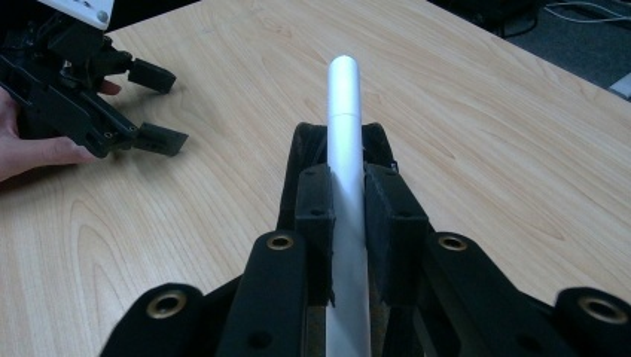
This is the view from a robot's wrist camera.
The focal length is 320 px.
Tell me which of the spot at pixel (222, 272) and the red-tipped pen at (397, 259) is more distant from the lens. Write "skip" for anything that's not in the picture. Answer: skip
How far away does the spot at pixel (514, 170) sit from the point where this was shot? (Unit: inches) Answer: 10.8 in
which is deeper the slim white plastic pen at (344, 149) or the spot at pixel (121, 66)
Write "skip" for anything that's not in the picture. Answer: the spot at pixel (121, 66)
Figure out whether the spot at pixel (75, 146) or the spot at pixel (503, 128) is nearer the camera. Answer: the spot at pixel (75, 146)
